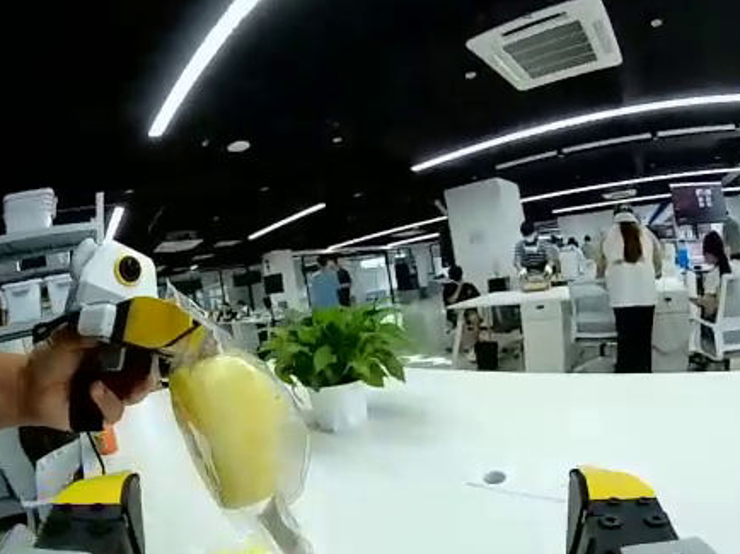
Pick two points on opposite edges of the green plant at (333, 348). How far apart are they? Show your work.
Physical span ≈ 17.8 cm
Edge pixels: (331, 309), (335, 384)
Apparent span = √((335 - 331)² + (384 - 309)²) = 75 px
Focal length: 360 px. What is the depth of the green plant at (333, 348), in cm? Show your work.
Distance from the camera = focal length · physical span / apparent span = 360 · 17.8 / 75 = 85.4 cm
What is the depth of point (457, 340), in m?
3.825
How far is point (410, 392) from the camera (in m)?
1.104
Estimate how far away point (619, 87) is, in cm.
210.0
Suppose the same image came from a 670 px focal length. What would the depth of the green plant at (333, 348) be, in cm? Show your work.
Distance from the camera = focal length · physical span / apparent span = 670 · 17.8 / 75 = 159.0 cm
